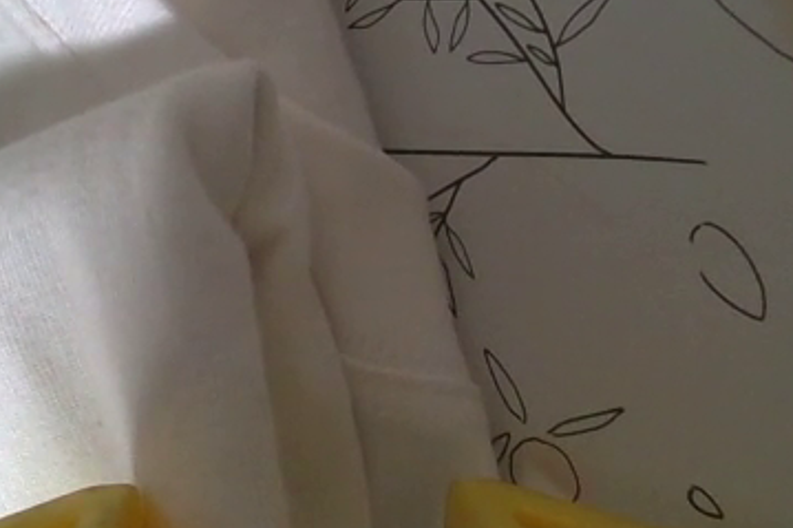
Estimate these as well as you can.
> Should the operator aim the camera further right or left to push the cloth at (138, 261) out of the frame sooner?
right
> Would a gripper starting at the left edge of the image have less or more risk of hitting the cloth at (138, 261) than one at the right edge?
more
